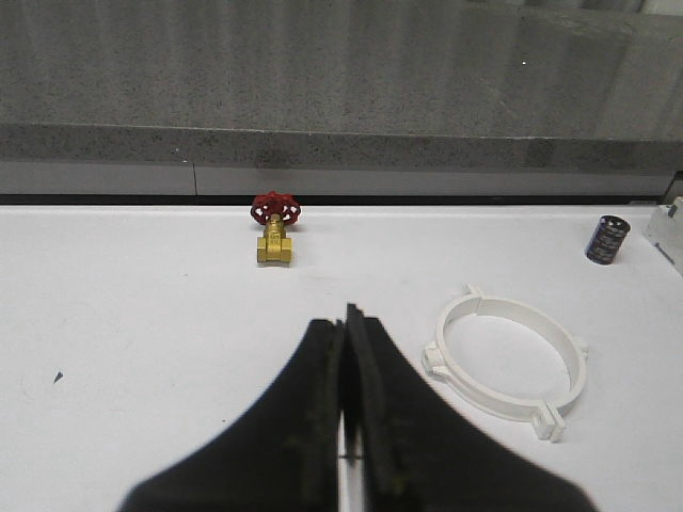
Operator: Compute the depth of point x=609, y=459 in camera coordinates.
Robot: 15in.
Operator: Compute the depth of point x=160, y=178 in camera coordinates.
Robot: 22in.
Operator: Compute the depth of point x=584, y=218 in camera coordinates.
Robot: 25in.
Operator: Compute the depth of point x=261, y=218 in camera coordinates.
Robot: 22in.
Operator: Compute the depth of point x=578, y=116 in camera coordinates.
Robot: 24in.
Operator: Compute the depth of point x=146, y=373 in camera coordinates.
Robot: 16in.
